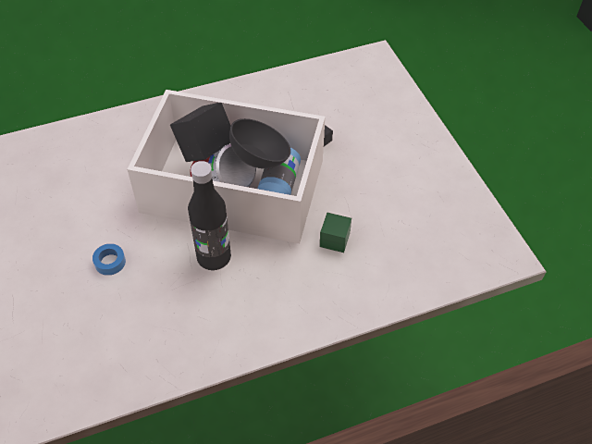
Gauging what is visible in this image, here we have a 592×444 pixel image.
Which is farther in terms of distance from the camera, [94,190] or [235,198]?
[94,190]

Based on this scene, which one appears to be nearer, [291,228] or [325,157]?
[291,228]

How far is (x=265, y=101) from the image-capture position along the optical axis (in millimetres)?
1496

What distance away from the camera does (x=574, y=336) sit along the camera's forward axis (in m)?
2.21

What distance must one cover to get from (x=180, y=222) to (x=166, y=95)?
0.773ft

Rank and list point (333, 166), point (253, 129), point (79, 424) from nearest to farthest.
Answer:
point (79, 424) → point (253, 129) → point (333, 166)

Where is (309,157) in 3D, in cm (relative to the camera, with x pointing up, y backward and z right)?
(11.0, -124.3, 2.3)

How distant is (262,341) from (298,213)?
0.22 m

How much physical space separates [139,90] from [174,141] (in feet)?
5.00

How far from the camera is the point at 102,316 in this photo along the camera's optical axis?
46.89 inches

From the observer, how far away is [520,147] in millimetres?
2681

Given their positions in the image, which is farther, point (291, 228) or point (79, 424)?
point (291, 228)

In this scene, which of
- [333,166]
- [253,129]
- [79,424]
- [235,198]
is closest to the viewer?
[79,424]

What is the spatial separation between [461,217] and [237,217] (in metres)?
0.41

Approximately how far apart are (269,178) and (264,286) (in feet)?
0.64

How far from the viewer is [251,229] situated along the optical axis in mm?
1282

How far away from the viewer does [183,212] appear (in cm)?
128.7

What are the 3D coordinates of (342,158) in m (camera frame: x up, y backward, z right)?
(0.123, -1.403, 0.090)

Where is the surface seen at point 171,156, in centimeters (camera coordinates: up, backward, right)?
(12.6, -139.8, -24.0)

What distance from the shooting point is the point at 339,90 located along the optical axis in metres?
1.52

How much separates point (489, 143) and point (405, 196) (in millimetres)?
1459

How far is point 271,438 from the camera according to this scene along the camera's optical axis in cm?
201.5

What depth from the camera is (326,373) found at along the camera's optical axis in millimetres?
2135
